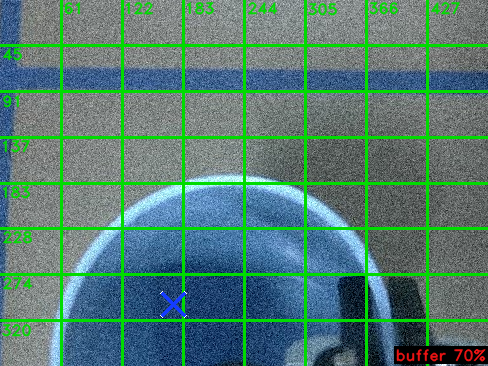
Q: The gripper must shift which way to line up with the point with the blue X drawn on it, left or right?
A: left
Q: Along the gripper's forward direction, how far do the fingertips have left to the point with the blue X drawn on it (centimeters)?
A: 2.6 cm
